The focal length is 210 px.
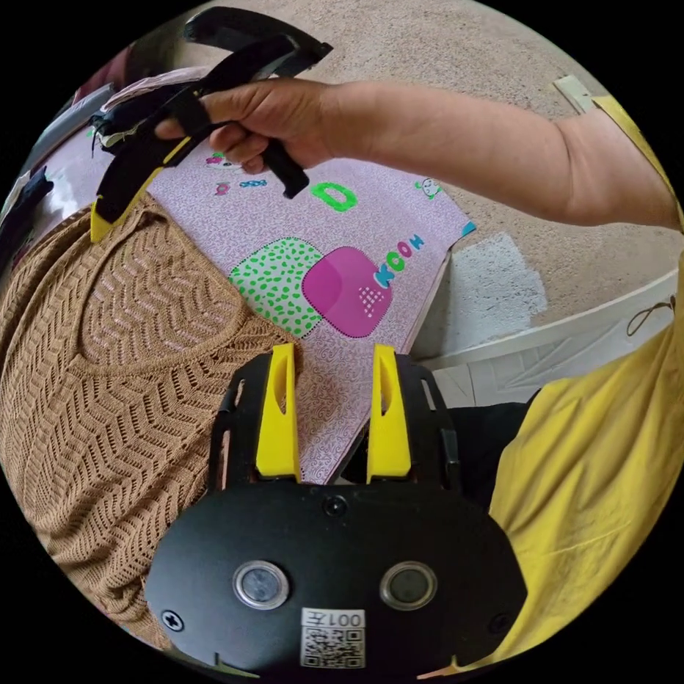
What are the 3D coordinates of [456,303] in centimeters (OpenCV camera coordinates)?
(37.5, -12.9, 61.4)

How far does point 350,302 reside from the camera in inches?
11.32

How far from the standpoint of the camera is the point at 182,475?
12.9 cm

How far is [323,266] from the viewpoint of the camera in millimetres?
285

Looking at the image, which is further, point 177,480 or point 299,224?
point 299,224

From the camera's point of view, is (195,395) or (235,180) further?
(235,180)

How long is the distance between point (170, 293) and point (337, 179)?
0.401 m

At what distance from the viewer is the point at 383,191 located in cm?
43.6

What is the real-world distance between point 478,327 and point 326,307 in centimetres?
61.1

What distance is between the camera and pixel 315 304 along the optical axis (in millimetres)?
261

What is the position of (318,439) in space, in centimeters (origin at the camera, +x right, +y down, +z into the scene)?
(-2.6, 10.8, 21.4)

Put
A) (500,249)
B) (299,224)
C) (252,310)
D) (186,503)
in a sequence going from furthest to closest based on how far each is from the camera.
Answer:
1. (500,249)
2. (299,224)
3. (252,310)
4. (186,503)

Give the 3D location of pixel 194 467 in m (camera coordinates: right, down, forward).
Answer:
(-0.134, 0.112, 0.137)

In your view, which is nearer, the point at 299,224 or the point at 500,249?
the point at 299,224

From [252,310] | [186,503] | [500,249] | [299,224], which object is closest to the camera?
[186,503]

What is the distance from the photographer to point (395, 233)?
0.395 meters

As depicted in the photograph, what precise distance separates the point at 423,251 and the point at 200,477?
0.538m

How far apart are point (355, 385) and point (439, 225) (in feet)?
1.583

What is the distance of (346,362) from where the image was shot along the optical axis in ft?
0.844

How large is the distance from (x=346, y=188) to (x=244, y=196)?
8.79 inches

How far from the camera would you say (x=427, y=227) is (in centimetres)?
47.1

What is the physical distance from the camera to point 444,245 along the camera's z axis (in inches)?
18.98

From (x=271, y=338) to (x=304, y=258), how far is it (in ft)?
0.423
